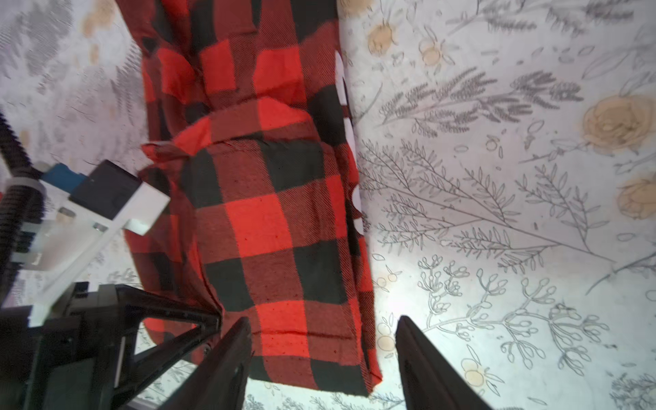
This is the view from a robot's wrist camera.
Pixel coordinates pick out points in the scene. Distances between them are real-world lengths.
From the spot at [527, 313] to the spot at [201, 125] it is 9.7 inches.
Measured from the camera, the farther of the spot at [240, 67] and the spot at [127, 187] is the spot at [240, 67].
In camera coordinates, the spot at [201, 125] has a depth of 6.7 inches.
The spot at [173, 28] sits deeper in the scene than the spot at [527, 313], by 2.9 inches.
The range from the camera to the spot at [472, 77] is 5.8 inches.
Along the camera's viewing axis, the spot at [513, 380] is 5.7 inches out.
